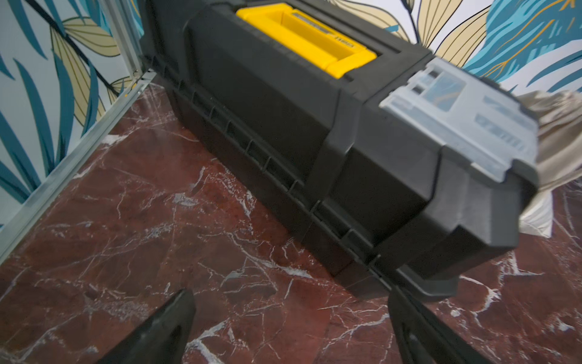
gripper advance to level with the black toolbox @ (315,126) ... 0.080 m
lateral correction for the black toolbox @ (315,126) ... right
the black toolbox @ (315,126) vertical offset from gripper line, gripper frame ... 0.056 m up
